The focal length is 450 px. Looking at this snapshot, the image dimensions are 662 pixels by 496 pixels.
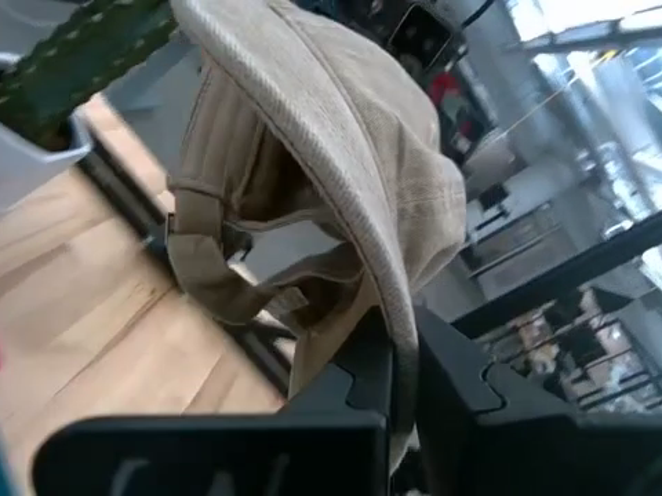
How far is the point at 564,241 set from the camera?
4631mm

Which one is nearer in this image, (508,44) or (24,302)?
(24,302)

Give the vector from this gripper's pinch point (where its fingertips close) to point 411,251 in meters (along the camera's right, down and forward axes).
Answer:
(0.004, -0.019, 0.008)

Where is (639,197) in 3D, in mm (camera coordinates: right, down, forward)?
(3050, -499, 4203)

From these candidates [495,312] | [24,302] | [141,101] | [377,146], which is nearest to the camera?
[377,146]

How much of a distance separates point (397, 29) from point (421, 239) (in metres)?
0.318

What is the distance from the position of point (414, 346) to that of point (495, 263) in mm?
5180

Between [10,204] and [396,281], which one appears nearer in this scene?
[396,281]

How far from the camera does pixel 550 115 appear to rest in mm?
4641

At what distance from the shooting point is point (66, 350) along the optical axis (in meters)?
0.552

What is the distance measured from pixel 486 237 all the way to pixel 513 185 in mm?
646

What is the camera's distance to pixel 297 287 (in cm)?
13.8

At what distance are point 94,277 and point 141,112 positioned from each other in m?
2.393

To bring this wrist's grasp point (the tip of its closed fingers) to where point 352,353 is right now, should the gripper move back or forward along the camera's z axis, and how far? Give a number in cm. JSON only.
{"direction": "back", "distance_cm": 3.0}

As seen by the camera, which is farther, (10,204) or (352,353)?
(10,204)

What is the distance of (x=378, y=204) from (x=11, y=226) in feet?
2.100

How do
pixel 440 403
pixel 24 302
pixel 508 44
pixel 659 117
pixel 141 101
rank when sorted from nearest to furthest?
pixel 440 403
pixel 24 302
pixel 141 101
pixel 659 117
pixel 508 44

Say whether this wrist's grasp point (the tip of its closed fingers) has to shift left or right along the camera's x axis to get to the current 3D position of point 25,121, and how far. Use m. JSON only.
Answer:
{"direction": "left", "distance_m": 0.345}

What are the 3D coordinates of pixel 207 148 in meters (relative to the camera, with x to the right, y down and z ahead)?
(-0.036, -0.029, 0.134)

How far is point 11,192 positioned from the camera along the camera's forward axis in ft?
1.744

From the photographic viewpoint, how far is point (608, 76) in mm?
4057

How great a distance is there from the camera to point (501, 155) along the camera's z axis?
4.850 metres

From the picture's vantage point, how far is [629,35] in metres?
2.535

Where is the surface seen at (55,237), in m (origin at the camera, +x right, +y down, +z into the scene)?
(-0.372, -0.014, 0.625)

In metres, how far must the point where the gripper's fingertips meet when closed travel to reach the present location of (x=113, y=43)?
0.456

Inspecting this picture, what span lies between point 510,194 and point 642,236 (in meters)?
4.483

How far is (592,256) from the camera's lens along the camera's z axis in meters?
0.648
